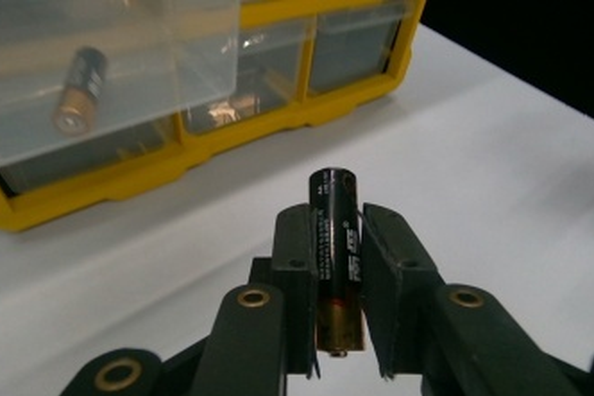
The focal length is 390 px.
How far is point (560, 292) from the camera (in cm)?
28.8
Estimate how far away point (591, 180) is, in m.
0.381
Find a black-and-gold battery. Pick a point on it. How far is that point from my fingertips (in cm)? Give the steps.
Where the fingertips would meet: pixel (328, 240), depth ≈ 11.4 cm
Black-and-gold battery: pixel (84, 77), depth ≈ 14.5 cm
Ahead = object depth - fingertip depth = 14.5 - 11.4 = 3.1 cm
Right of the fingertips ≈ -8.9 cm
Down from the fingertips ≈ -5.9 cm
Distance = √(ahead² + right² + down²) = √(3.1² + (-8.9)² + (-5.9)²) = 11.1 cm
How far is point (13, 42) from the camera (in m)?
0.127
